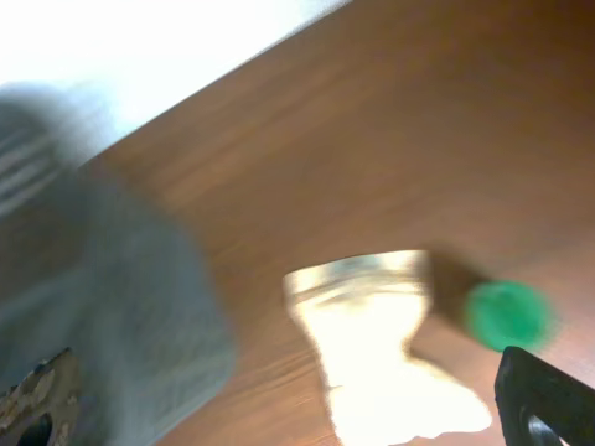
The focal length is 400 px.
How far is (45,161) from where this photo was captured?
1.813 feet

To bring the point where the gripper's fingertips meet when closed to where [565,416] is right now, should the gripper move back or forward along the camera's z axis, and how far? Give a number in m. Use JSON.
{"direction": "back", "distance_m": 0.024}

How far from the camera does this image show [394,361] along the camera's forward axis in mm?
406

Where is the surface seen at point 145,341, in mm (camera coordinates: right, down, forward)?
(-190, 148, 498)

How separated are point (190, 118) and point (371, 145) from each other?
0.266m

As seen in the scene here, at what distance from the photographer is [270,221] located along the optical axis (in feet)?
1.711

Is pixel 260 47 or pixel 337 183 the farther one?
pixel 260 47

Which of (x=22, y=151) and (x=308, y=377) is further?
(x=22, y=151)

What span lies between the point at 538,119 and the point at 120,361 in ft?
1.919

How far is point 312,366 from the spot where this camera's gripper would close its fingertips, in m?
0.401

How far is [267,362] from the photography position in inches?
19.10

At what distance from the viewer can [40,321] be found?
0.541 m

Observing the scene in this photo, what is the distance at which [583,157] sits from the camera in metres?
0.451

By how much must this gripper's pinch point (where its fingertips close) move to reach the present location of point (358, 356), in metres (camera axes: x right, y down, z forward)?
(0.067, 0.107, 0.333)

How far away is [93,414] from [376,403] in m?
0.348

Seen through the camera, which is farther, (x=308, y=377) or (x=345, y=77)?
(x=345, y=77)

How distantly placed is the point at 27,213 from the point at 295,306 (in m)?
0.395

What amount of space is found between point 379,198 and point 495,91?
0.192 metres

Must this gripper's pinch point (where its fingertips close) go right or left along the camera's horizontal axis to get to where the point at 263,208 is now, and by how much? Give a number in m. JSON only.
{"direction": "left", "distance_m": 0.043}

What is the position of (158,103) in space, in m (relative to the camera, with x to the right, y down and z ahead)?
(-0.202, -0.173, 0.577)

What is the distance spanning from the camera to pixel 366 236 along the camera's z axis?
1.605 feet

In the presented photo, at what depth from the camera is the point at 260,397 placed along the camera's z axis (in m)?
0.479

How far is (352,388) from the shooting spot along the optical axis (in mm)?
434

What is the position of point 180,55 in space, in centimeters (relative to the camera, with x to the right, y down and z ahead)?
(-15.1, -21.7, 51.5)

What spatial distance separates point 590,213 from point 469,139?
0.498ft
